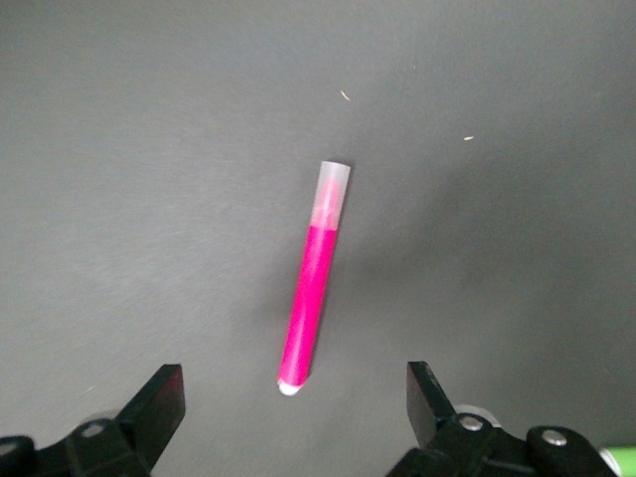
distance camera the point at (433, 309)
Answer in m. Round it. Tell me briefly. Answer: The point at (433, 309) is at a depth of 0.23 meters.
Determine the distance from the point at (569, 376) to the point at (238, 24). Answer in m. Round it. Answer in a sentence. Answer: A straight line from the point at (569, 376) to the point at (238, 24) would be 0.29 meters long.
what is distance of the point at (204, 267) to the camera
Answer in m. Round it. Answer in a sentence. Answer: The distance between the lens and the point at (204, 267) is 0.23 meters.
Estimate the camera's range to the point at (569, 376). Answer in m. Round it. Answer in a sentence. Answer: The point at (569, 376) lies at roughly 0.24 meters from the camera.
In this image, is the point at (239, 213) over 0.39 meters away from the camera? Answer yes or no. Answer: no
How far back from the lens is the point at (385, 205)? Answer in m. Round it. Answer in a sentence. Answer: The estimated depth of the point at (385, 205) from the camera is 0.22 meters.
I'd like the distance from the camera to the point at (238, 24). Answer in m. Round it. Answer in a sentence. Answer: The distance between the lens and the point at (238, 24) is 0.21 meters.
